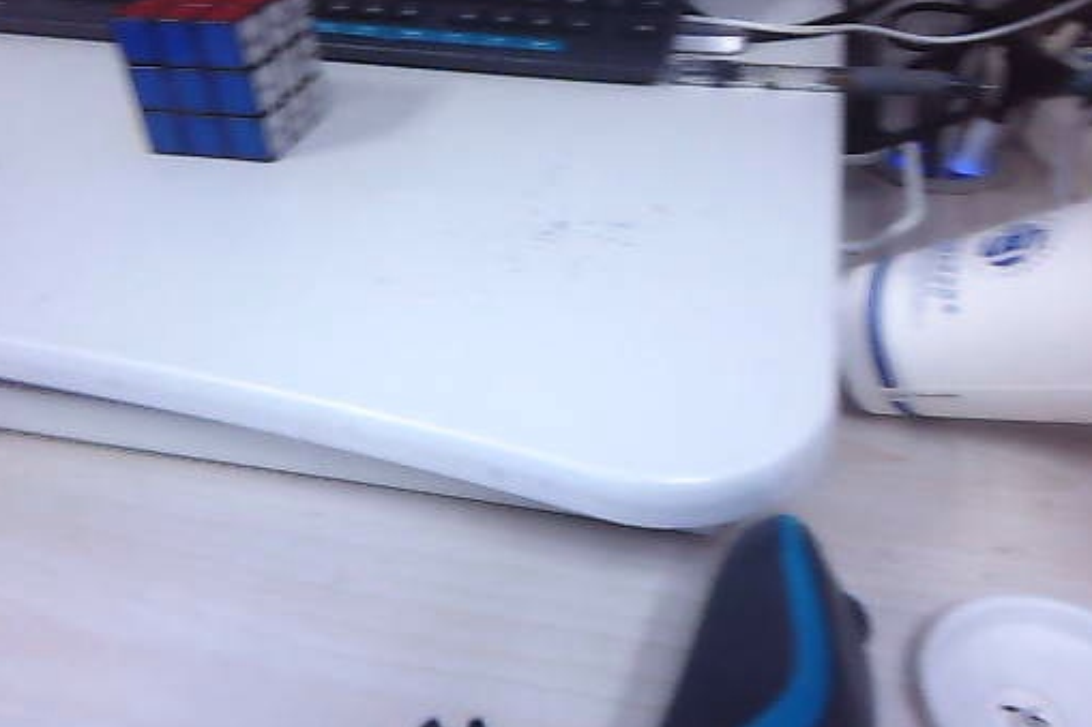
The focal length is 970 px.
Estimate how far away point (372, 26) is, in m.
0.492
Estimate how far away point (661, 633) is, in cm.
27.7
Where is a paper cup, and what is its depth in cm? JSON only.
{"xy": [1017, 320], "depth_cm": 29.1}
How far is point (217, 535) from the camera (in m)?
0.314
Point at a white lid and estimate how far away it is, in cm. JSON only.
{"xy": [1065, 717], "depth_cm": 25.3}
